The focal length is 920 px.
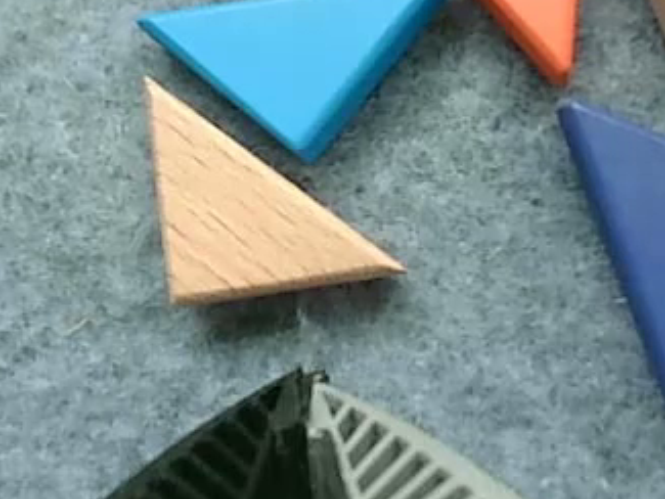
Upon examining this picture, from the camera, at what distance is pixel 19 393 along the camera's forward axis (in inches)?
5.80

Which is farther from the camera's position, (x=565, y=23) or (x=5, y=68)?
(x=5, y=68)

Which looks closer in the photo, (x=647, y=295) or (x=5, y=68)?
(x=647, y=295)

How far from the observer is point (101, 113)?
0.491 ft

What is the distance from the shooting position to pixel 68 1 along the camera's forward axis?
0.502 feet

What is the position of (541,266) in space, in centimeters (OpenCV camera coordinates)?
(3.1, 0.3, 13.5)

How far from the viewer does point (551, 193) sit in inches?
5.34

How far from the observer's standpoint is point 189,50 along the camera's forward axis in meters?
0.139

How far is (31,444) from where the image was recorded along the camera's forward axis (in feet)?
0.479

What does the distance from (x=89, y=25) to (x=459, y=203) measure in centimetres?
6.7

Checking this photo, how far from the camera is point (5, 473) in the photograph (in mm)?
146

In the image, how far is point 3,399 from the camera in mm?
148

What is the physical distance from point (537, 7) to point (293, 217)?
45 mm

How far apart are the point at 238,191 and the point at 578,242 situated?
50mm

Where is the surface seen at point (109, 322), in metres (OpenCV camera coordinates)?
(-0.035, 0.011, 0.146)

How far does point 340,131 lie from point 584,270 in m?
0.042
